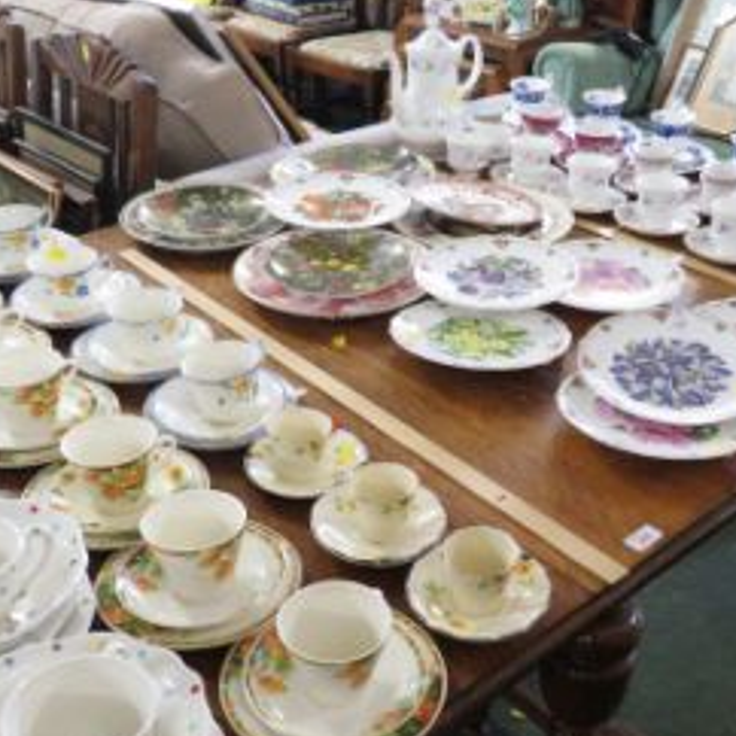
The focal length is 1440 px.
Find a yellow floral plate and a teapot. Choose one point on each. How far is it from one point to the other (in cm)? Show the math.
Yellow floral plate: at (381, 722), depth ≈ 103.1 cm
Teapot: at (433, 80), depth ≈ 200.1 cm
Gap across the image ≈ 75.0 cm
Depth gap = 200.1 - 103.1 = 97.0 cm
Total distance = √(gap across the image² + depth gap²) = √(75.0² + 97.0²) = 122.6 cm
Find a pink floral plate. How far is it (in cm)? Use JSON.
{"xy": [652, 433], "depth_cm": 133.0}
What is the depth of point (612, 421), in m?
1.350
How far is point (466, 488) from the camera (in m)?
1.271
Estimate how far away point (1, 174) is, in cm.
196.8
